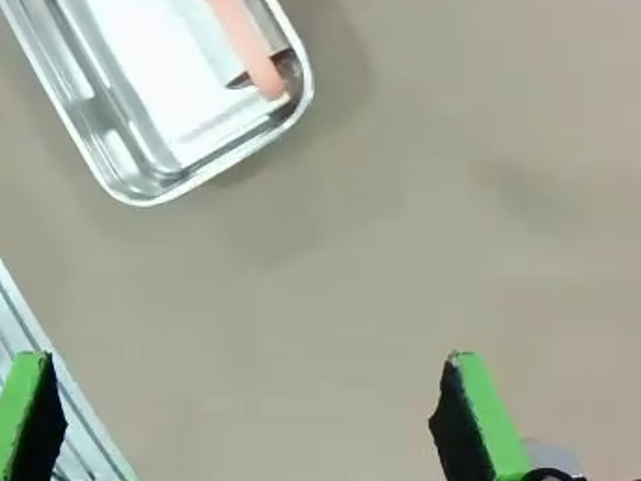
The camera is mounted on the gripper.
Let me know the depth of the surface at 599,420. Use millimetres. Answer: 405 millimetres.
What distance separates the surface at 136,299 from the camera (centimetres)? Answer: 41.1 centimetres.
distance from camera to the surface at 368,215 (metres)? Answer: 0.388 metres.
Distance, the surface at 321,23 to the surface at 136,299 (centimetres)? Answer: 20.2 centimetres.
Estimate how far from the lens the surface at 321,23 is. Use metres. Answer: 0.366 metres.
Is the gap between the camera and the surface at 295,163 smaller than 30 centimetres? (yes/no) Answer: No.
